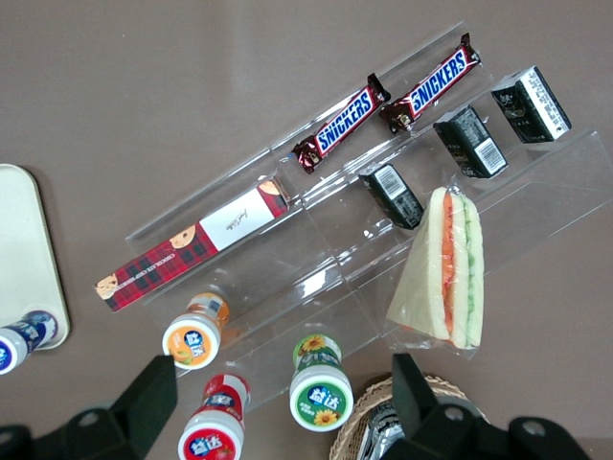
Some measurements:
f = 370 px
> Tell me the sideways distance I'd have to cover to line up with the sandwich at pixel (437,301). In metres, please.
0.109 to the right
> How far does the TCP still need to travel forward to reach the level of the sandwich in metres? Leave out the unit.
0.135
